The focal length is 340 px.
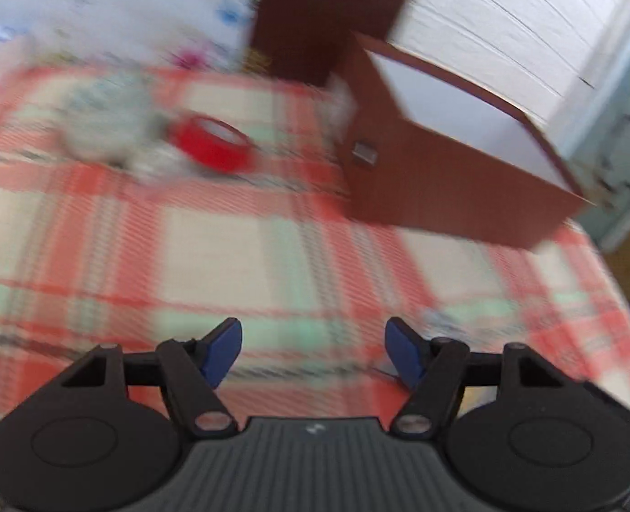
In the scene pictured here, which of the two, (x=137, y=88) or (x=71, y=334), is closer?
(x=71, y=334)

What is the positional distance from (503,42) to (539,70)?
128 millimetres

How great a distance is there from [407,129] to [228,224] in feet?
0.459

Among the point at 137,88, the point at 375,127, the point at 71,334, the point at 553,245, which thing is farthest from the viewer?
the point at 553,245

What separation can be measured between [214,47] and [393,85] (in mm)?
236

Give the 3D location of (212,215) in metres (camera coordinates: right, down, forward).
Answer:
(-0.074, -0.029, 0.236)

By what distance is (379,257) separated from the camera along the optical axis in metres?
0.267

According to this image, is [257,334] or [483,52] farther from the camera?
[483,52]

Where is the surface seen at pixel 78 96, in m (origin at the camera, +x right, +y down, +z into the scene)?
(-0.202, -0.133, 0.212)

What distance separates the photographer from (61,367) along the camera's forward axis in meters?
0.133

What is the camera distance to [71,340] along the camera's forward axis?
0.144 meters

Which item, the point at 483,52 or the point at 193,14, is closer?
the point at 193,14

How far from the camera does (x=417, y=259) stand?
28.1 cm

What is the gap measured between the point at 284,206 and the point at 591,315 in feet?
1.367

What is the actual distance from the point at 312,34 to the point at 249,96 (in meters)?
0.136

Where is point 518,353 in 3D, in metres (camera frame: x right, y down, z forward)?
(0.060, 0.029, 0.084)

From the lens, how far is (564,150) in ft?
2.043

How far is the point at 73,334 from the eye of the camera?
0.480 feet

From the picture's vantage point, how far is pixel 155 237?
8.09 inches

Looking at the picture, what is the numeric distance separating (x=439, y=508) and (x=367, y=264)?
0.728 ft

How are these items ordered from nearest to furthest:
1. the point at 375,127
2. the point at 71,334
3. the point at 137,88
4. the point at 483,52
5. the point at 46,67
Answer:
the point at 71,334 → the point at 137,88 → the point at 375,127 → the point at 46,67 → the point at 483,52

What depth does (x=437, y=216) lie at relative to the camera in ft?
0.940

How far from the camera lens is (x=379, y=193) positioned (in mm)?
257
